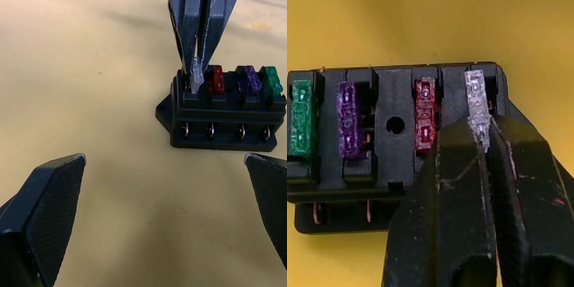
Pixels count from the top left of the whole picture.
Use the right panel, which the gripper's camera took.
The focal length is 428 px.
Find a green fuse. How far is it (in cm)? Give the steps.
Location: (300, 121)
Edge pixels: (300, 157), (305, 79)
Apparent size = sqrt((305 - 300)^2 + (157 - 79)^2) = 78 px
Actual size ≈ 2.3 cm
Depth = focal length * actual size / apparent size = 428 * 2.3 / 78 = 12.6 cm
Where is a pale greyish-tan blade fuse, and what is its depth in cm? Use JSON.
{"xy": [477, 94], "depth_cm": 10.8}
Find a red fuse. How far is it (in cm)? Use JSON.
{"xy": [423, 102], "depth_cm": 12.4}
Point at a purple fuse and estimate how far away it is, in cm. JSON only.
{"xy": [348, 121], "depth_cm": 12.2}
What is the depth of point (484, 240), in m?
0.061
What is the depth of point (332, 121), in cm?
12.7
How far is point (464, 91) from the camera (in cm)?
12.1
